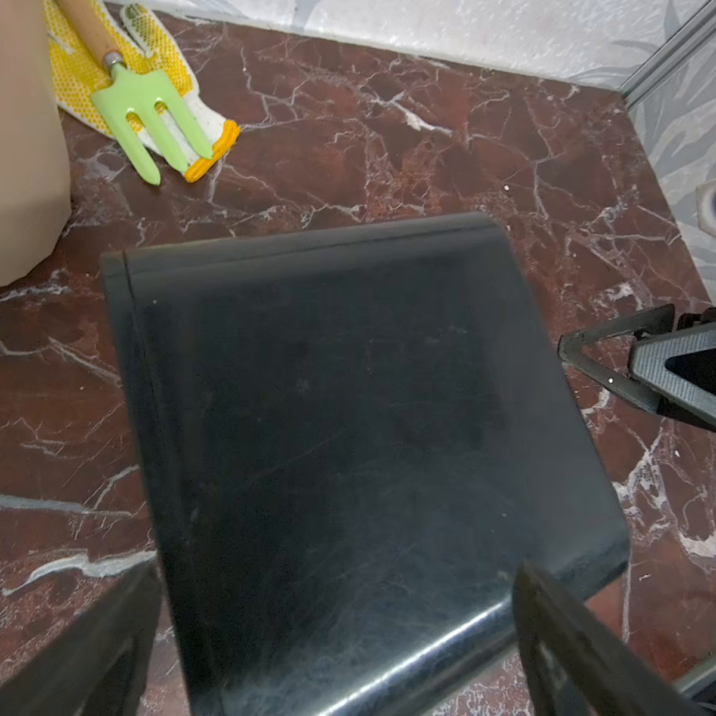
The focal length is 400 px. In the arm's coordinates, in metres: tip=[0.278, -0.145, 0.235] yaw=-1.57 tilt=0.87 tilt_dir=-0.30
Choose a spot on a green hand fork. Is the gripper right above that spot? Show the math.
Green hand fork: at (135, 93)
Going straight down, the gripper lands at: (294, 565)
Error right in the picture ≈ -0.115 m
Error up in the picture ≈ 0.340 m
Picture right, in the arm's axes = (cos(yaw), sin(yaw)) = (cos(-1.57), sin(-1.57)) = (0.001, -1.000)
Picture up, in the arm's axes = (-sin(yaw), cos(yaw)) = (1.000, 0.001)
Move = error right × picture right + error up × picture up = -0.115 × (0.001, -1.000) + 0.340 × (1.000, 0.001) = (0.340, 0.115) m
Target = tip + move = (0.278, -0.145) + (0.340, 0.115) = (0.618, -0.030) m
Length of the move = √(0.340² + 0.115²) = 0.359 m
Lined up (within 0.02 m)? 0.359 ≥ 0.02, so no
